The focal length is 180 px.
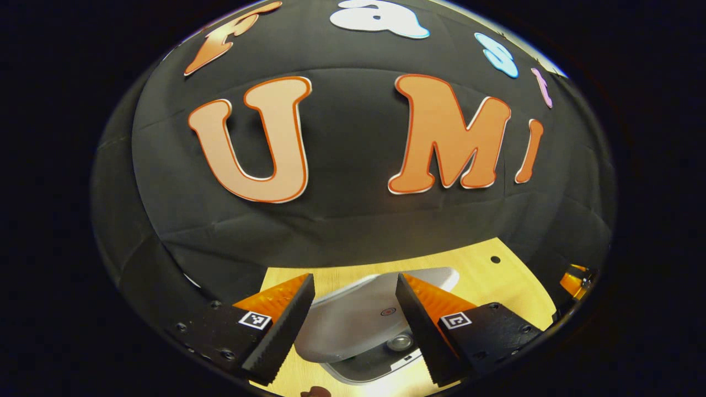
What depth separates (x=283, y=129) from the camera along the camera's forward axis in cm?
30.7

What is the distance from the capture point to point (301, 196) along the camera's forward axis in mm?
418

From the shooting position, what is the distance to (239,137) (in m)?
0.312

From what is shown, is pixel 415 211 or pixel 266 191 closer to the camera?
pixel 266 191

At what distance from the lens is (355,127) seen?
32.8cm

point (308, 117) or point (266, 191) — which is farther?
point (266, 191)

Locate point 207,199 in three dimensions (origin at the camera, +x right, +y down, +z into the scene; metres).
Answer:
(-0.423, -0.022, 0.389)

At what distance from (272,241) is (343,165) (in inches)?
15.06

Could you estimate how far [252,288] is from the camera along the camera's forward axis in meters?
0.710

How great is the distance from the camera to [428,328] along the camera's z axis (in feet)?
0.217

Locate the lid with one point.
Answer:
(353, 322)

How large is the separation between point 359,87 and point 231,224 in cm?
54.5

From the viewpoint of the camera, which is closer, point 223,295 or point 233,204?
point 233,204

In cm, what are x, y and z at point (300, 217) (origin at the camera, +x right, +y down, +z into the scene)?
(-14.4, 3.6, 47.0)

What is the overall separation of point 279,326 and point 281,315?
0.47 inches

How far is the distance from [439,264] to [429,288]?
68.6 centimetres

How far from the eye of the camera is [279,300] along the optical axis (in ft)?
0.317

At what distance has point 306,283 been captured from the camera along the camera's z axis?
0.131 metres
